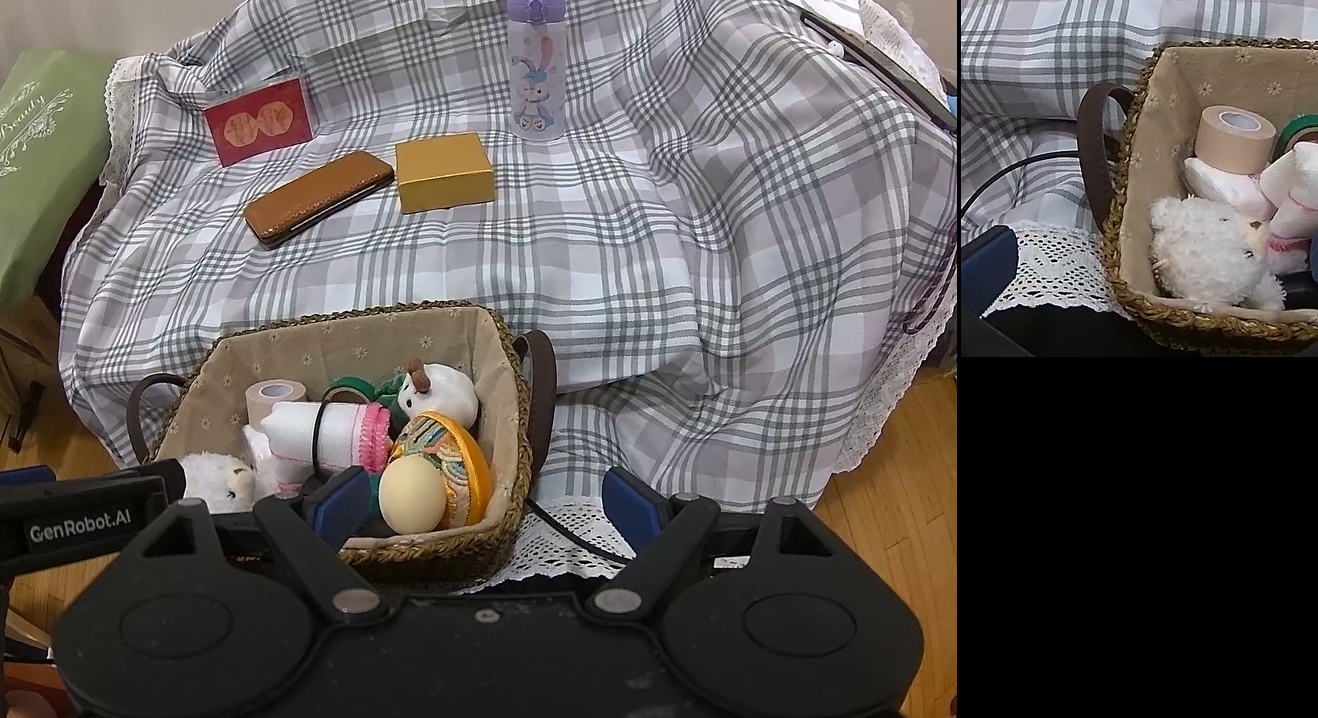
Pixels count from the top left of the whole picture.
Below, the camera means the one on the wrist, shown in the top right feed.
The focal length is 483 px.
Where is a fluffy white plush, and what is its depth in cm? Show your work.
Pixel: (1213, 254)
Edges: (1151, 246), (1266, 256)
Span in pixels = √((1266 − 1151)² + (256 − 246)²) = 115 px
Actual span ≈ 5.6 cm
Depth = focal length × actual span ÷ span in pixels = 483 × 5.6 ÷ 115 = 23.5 cm
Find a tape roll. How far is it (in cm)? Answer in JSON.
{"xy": [1236, 135], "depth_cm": 28.6}
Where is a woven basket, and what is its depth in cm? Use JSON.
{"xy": [1317, 52], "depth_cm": 30.1}
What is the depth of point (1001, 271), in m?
0.116
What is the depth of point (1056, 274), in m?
0.260
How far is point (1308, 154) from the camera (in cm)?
23.5
